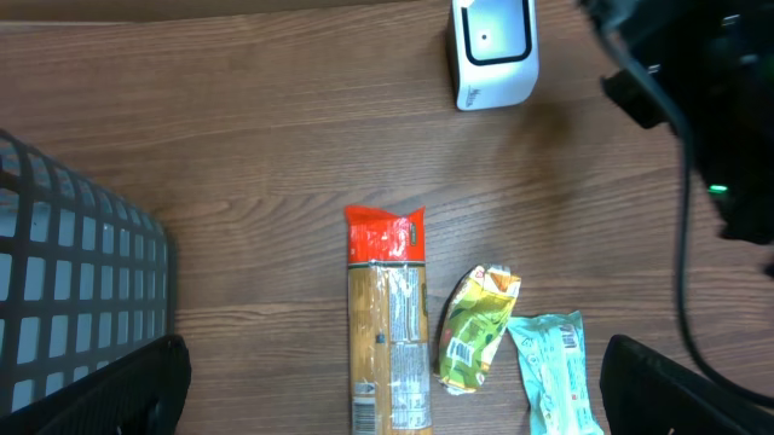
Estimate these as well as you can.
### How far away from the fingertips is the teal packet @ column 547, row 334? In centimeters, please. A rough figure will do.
roughly 37cm

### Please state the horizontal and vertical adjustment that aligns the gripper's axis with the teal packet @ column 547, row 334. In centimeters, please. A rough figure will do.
right 17cm / down 22cm

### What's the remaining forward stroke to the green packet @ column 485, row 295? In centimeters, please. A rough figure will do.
roughly 26cm

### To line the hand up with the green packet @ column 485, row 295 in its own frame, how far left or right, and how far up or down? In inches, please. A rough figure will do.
right 4in / down 7in

